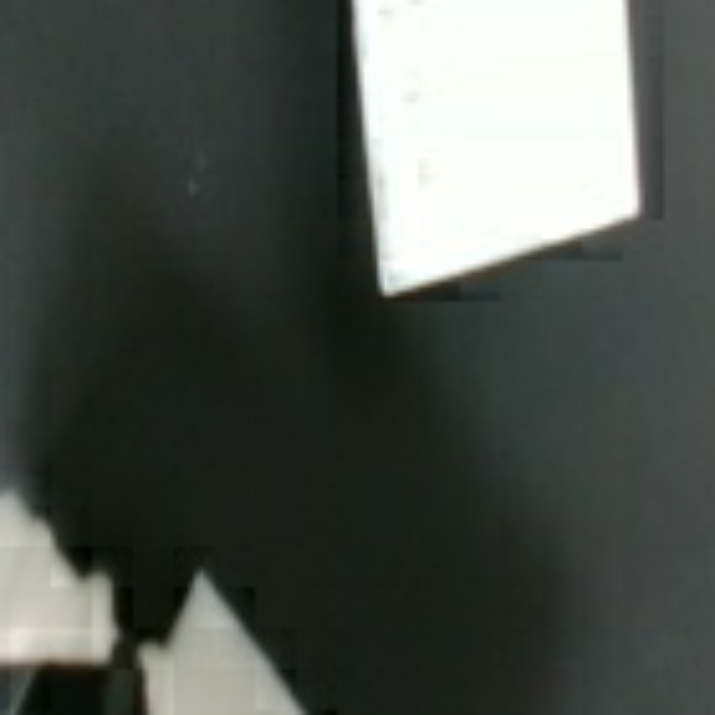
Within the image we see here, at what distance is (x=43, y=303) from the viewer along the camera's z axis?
0.128 meters

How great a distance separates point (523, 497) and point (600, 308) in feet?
0.069

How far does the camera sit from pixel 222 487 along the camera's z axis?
0.131 meters

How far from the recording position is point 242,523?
5.19 inches

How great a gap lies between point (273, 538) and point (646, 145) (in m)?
0.069

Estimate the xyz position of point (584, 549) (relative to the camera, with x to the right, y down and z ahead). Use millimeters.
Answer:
(37, 18, 131)

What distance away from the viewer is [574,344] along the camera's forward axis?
4.97 inches

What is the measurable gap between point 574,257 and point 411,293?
0.026 m

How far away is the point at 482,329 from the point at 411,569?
2.5cm

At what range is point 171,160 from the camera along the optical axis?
125 millimetres

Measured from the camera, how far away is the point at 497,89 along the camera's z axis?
0.306 ft

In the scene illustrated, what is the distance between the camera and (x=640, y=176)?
0.122 meters

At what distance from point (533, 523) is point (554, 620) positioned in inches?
0.40

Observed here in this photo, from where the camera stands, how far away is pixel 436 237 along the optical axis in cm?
9.6

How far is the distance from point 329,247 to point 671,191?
5.4cm

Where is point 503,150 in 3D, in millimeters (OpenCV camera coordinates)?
(17, -14, 94)

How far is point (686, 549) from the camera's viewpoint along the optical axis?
130mm

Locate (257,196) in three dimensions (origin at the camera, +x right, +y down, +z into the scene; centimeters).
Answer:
(-1.5, -1.4, 12.5)
